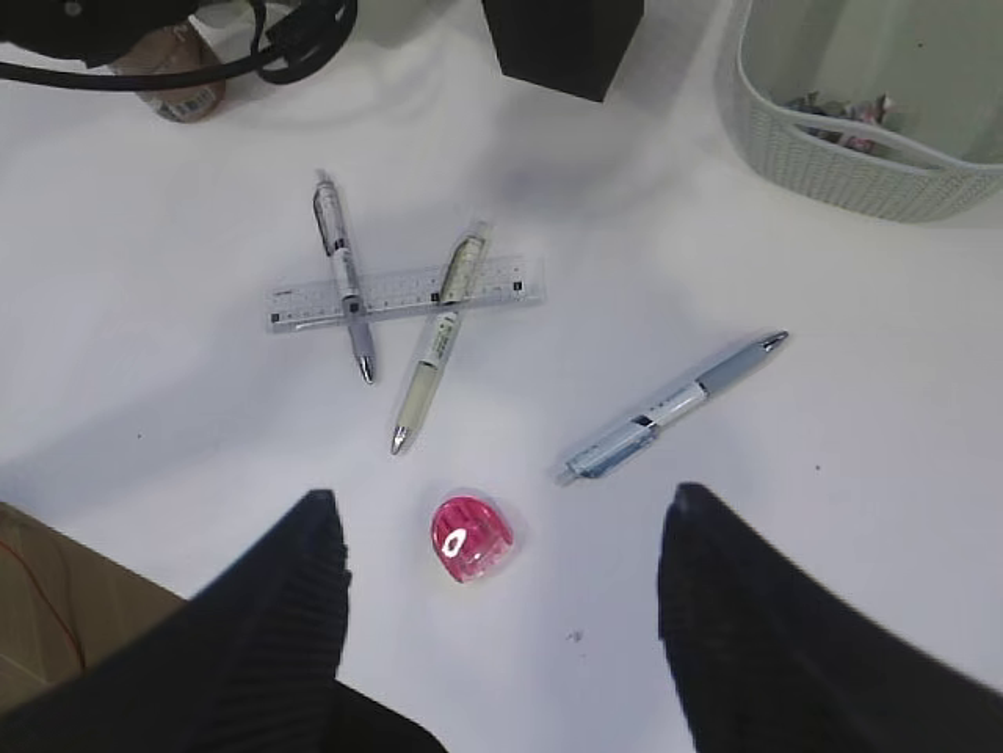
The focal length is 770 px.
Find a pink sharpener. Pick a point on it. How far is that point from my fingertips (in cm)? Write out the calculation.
Where the fingertips would meet: pixel (496, 507), depth ≈ 12.1 cm
Pink sharpener: pixel (472, 537), depth ≈ 40.5 cm
Ahead = object depth - fingertip depth = 40.5 - 12.1 = 28.4 cm
Right of the fingertips ≈ -1.5 cm
Down from the fingertips ≈ 7.5 cm
Distance = √(ahead² + right² + down²) = √(28.4² + (-1.5)² + 7.5²) = 29.4 cm
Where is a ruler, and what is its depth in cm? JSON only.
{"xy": [510, 281], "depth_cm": 45.5}
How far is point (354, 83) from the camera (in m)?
0.524
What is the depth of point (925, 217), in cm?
41.0
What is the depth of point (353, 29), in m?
0.536
